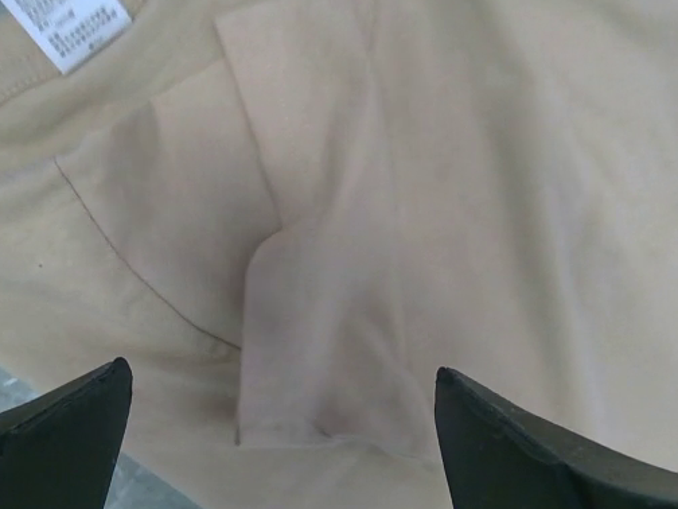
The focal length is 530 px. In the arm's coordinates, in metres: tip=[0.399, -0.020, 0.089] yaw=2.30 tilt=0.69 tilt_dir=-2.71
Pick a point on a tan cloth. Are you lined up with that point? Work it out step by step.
Tan cloth: pixel (299, 199)
Spot straight below the gripper: (246, 314)
Offset right in the image ≈ 0.023 m
Offset up in the image ≈ 0.048 m
Image right, in the arm's axes = (cos(yaw), sin(yaw)) = (cos(2.30), sin(2.30)) = (-0.666, 0.746)
Image up, in the arm's axes = (-sin(yaw), cos(yaw)) = (-0.746, -0.666)
Move = offset right × image right + offset up × image up = 0.023 × (-0.666, 0.746) + 0.048 × (-0.746, -0.666) = (-0.051, -0.015) m
New position = tip + move = (0.399, -0.020) + (-0.051, -0.015) = (0.348, -0.035) m
Distance to move = √((-0.051)² + (-0.015)²) = 0.053 m
Lined up (within 0.02 m)? 0.053 ≥ 0.02, so no
